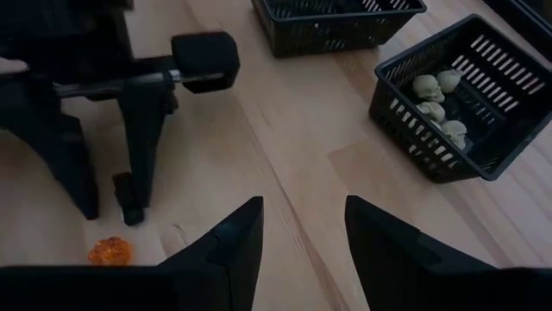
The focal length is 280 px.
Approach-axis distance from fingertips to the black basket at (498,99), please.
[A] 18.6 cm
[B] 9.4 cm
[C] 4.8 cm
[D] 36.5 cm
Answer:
A
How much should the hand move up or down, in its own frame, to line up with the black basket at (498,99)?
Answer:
1.1 cm up.
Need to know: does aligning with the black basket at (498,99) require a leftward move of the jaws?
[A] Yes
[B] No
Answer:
B
